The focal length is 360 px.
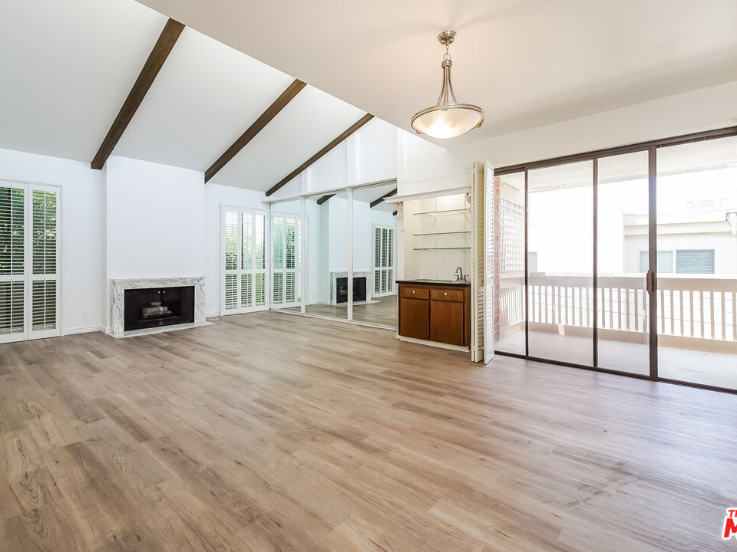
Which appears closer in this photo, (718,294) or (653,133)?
(653,133)

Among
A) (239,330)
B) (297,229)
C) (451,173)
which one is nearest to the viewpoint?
(451,173)

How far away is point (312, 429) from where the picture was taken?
8.41 ft

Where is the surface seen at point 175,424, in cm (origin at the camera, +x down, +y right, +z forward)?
(110, -143, 265)

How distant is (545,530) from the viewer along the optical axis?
1.58 m

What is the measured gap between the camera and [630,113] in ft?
12.0

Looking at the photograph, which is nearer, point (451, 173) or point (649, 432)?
point (649, 432)

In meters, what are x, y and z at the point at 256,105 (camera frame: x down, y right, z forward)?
(-2.68, -1.75, 5.60)

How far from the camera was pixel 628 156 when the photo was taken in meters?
3.72

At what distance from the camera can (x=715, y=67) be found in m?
2.95

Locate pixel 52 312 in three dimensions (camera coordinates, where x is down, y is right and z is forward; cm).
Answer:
(58, -504, 570)

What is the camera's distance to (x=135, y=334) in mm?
5919

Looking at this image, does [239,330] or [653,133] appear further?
[239,330]

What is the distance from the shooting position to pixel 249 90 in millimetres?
5293

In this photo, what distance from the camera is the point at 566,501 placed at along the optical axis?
1.76 meters

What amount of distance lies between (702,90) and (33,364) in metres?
7.66

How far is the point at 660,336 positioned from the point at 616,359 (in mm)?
586

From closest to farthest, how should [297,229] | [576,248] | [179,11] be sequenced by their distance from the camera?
[179,11] → [576,248] → [297,229]

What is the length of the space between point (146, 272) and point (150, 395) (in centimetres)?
389

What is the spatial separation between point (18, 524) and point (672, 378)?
5009 millimetres

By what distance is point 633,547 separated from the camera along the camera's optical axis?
4.83 ft

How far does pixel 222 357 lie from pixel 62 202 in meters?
3.99

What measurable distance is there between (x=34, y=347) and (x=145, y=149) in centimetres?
342
